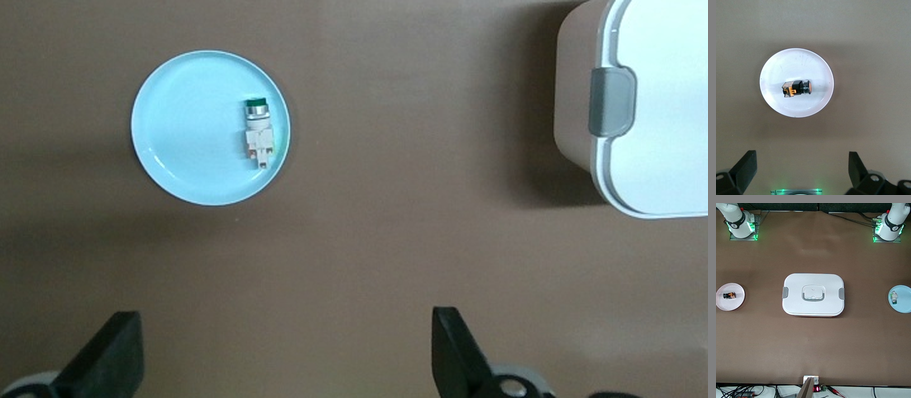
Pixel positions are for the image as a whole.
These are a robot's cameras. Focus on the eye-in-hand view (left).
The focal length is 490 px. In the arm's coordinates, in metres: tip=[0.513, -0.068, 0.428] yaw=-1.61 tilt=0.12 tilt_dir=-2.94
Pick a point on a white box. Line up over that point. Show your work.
White box: pixel (672, 92)
Where the gripper would land: (301, 112)
Offset right in the picture: about 0.344 m
Offset up in the picture: about 0.037 m
Picture right, in the arm's axes = (cos(yaw), sin(yaw)) = (cos(-1.61), sin(-1.61)) = (-0.039, -0.999)
Picture up, in the arm's axes = (-sin(yaw), cos(yaw)) = (0.999, -0.039)
Move = offset right * picture right + offset up * picture up = 0.344 * (-0.039, -0.999) + 0.037 * (0.999, -0.039) = (0.024, -0.345) m
Goal = tip + move = (0.513, -0.068) + (0.024, -0.345) = (0.537, -0.413) m
Length of the move = sqrt(0.024^2 + (-0.345)^2) = 0.346 m
Lined up before the move (within 0.02 m)? 0.346 >= 0.02, so no
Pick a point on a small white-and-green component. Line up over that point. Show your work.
Small white-and-green component: pixel (257, 134)
Where the gripper would land: (301, 112)
Offset right in the picture: about -0.049 m
Offset up in the picture: about -0.017 m
Picture right, in the arm's axes = (cos(yaw), sin(yaw)) = (cos(-1.61), sin(-1.61)) = (-0.039, -0.999)
Picture up, in the arm's axes = (-sin(yaw), cos(yaw)) = (0.999, -0.039)
Move = offset right * picture right + offset up * picture up = -0.049 * (-0.039, -0.999) + (-0.017) * (0.999, -0.039) = (-0.015, 0.050) m
Goal = tip + move = (0.513, -0.068) + (-0.015, 0.050) = (0.498, -0.018) m
Length of the move = sqrt((-0.015)^2 + 0.050^2) = 0.052 m
Lined up before the move (within 0.02 m)? 0.052 >= 0.02, so no
